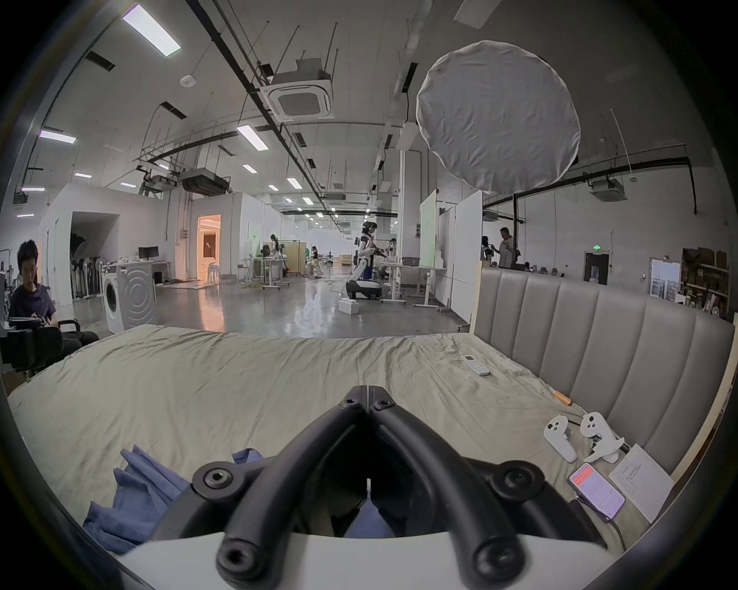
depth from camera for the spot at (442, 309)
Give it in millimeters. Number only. 3567
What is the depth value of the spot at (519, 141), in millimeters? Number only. 703
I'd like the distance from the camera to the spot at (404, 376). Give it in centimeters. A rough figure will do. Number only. 67
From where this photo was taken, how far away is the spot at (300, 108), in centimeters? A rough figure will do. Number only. 248
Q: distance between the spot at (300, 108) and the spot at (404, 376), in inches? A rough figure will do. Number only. 152
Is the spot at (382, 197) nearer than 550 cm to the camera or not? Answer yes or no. no
